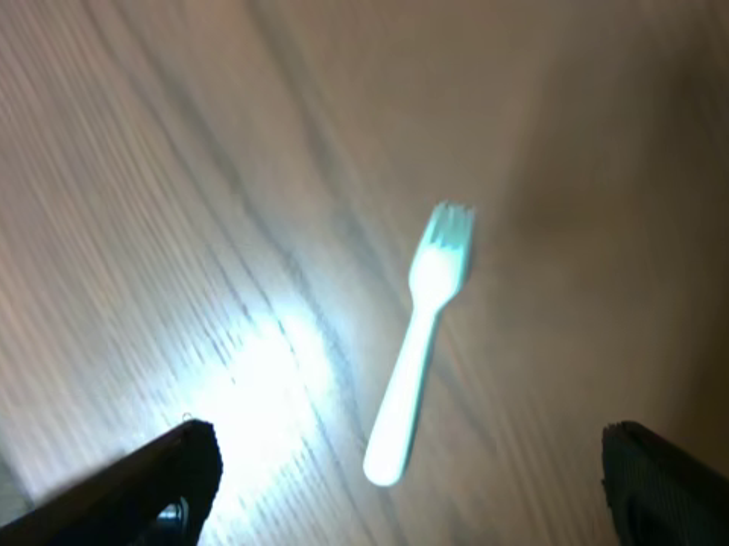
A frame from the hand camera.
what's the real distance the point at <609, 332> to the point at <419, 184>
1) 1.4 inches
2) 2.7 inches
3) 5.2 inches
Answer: 3)
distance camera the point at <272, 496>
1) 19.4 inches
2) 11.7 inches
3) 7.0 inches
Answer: 2)
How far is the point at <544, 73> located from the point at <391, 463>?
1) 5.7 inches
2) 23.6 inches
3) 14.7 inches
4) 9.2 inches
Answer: 4)
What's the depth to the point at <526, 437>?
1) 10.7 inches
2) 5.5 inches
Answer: 1)
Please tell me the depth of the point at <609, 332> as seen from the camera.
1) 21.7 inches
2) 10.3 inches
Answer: 2)
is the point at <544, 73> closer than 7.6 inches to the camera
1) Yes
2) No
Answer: 2)
